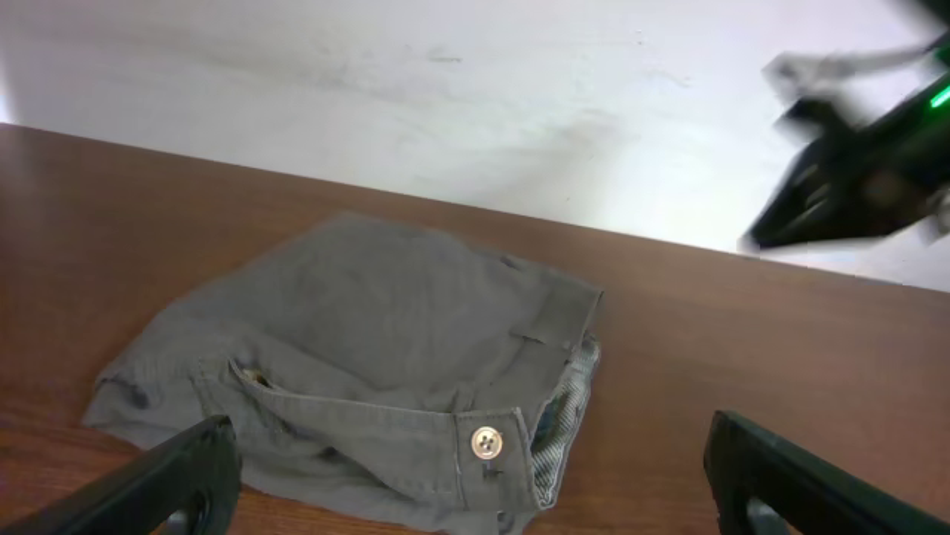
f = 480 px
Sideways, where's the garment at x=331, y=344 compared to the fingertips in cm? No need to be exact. Maybe 10 centimetres left.
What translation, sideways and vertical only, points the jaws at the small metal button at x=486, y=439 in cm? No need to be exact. Translate 1 centimetre right and 11 centimetres down.
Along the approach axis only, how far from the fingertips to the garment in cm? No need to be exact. Roughly 20 centimetres.
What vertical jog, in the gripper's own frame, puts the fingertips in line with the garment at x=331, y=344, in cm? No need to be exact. It's 12 centimetres down.
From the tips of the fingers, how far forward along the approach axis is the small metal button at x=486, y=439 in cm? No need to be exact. Approximately 10 centimetres.
